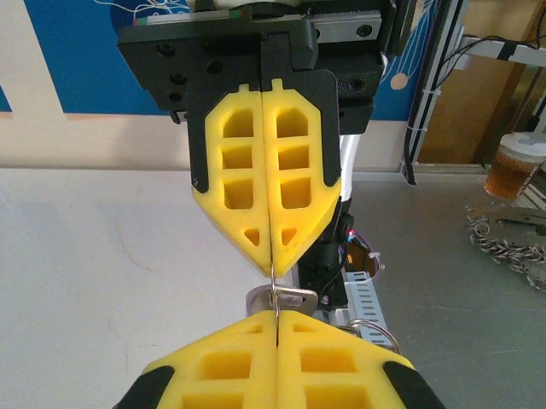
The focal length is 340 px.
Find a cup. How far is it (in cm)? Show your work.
Position in the image: (516, 166)
Edges: (505, 198), (529, 133)
Apparent span = √((529 - 505)² + (198 - 133)²) = 69 px
Real span ≈ 14.2 cm
Depth = focal length · real span / apparent span = 340 · 14.2 / 69 = 70.0 cm
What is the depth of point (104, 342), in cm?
44.7
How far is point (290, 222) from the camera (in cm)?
11.1
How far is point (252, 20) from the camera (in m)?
0.119
